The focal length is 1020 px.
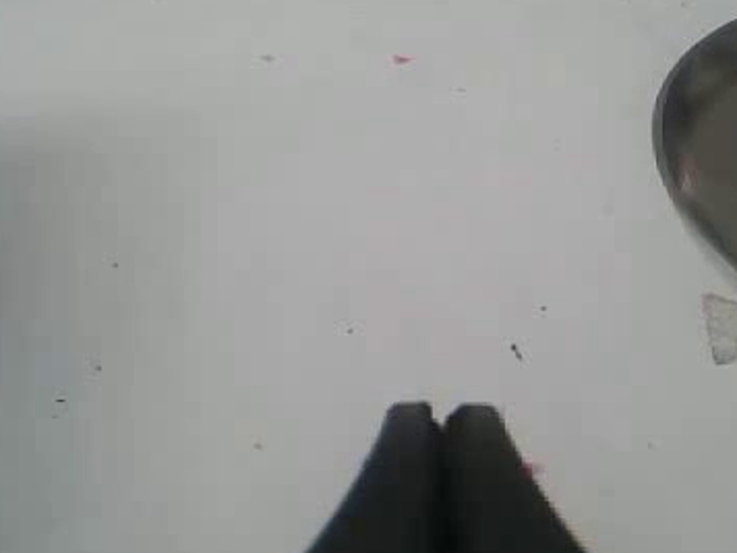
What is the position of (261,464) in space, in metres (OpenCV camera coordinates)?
(-0.030, 0.052, 0.292)

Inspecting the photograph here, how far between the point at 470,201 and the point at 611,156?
0.06m

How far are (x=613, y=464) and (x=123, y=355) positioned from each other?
0.15 metres

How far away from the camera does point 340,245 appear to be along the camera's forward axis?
365 mm

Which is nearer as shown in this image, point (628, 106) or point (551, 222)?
point (551, 222)

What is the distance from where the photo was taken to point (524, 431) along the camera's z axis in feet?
0.96

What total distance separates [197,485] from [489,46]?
0.27m

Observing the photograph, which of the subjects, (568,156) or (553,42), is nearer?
(568,156)

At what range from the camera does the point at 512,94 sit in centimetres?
43.7

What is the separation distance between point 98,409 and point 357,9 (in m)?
0.27

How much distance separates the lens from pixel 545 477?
28.2 centimetres

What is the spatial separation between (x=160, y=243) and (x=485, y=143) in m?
0.13

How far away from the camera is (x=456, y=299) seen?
1.112 feet

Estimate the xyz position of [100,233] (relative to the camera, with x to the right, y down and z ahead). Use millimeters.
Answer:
(-97, -16, 379)

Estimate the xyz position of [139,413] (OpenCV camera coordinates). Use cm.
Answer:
(-6.7, 4.0, 31.0)

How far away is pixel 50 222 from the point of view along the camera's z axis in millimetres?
386

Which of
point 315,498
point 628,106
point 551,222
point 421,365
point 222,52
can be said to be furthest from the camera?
point 222,52

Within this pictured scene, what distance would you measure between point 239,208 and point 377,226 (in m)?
0.05

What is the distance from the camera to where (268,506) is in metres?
0.28

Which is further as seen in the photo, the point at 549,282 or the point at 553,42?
the point at 553,42

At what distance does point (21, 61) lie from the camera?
486 millimetres

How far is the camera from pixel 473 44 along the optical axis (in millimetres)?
474

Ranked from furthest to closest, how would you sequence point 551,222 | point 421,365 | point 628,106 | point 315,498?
point 628,106 → point 551,222 → point 421,365 → point 315,498
